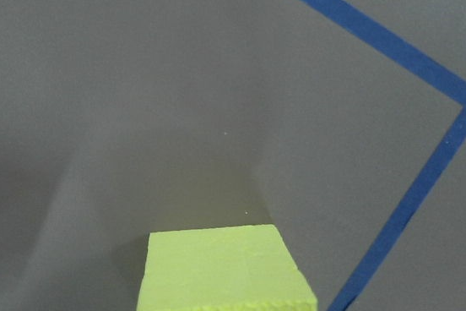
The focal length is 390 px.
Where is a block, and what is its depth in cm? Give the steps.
Location: (226, 278)
Edges: (143, 278), (304, 278)
Apparent size = 304 - 143 = 161 px
Actual size ≈ 5.7 cm
Distance from the camera = focal length * actual size / apparent size = 390 * 5.7 / 161 = 13.8 cm
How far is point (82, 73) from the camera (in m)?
0.17
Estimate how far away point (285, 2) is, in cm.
17.1
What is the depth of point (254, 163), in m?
0.18
